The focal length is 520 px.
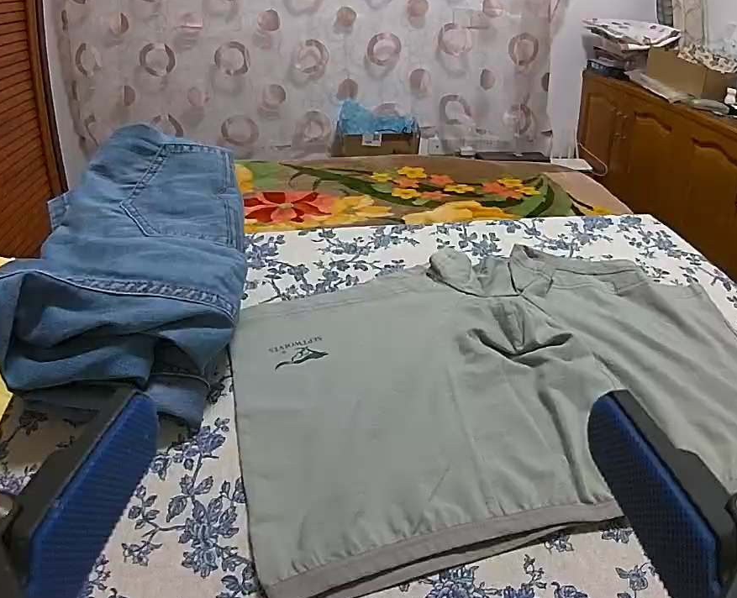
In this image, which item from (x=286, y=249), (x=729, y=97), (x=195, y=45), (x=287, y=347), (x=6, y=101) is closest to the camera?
(x=287, y=347)

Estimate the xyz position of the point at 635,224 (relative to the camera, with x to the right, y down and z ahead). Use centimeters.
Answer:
(33.1, -8.6, 57.4)

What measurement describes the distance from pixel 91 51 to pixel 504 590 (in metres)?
2.31

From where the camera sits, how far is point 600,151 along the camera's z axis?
82.20 inches

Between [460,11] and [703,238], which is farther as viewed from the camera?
[460,11]

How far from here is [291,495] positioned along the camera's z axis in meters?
0.27

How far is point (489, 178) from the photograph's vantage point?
4.783 ft

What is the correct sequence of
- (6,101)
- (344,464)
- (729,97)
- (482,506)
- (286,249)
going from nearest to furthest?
(482,506)
(344,464)
(286,249)
(6,101)
(729,97)

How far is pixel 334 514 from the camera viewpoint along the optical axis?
264 mm

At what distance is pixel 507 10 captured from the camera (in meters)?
1.88

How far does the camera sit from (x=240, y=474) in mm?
288

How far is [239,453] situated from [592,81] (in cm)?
231.6

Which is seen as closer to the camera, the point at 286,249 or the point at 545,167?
the point at 286,249

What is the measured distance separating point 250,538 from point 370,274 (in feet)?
0.92

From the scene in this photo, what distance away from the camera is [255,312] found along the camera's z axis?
0.42 meters

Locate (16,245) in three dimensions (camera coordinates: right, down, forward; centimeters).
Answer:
(-80.1, -10.1, 97.2)

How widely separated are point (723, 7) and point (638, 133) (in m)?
0.72

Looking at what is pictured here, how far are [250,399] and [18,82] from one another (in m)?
1.10

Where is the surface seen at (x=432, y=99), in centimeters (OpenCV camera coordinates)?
(27.6, -85.5, 209.3)

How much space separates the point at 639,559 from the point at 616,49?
2.15m

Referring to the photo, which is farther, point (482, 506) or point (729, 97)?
point (729, 97)

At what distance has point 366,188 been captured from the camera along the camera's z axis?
1.38 meters

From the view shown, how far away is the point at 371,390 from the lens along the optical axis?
13.80 inches
